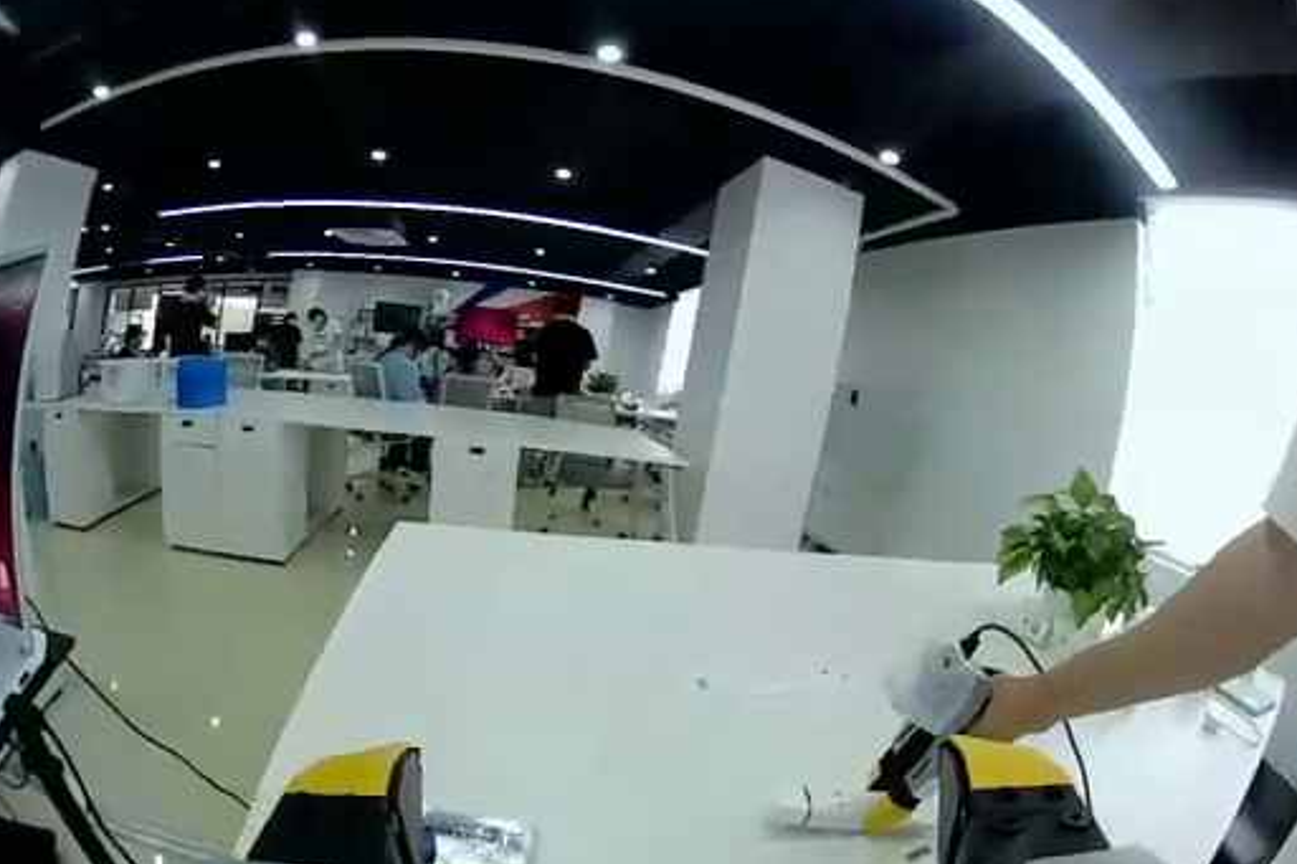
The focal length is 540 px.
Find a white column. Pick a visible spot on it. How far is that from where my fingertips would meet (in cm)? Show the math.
Where the fingertips would meet: at (661, 711), depth ≈ 12.4 cm
White column: at (776, 300), depth ≈ 272.4 cm
Forward = object depth − fingertip depth = 272.4 − 12.4 = 260.0 cm
Right of the fingertips ≈ 56.8 cm
Down from the fingertips ≈ -116.1 cm
Total distance = √(forward² + right² + down²) = √(260.0² + 56.8² + (-116.1)²) = 290.4 cm
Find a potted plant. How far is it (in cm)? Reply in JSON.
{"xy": [1080, 546], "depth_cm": 84.5}
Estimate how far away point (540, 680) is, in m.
0.603
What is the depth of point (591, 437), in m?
2.986
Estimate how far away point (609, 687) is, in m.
0.618
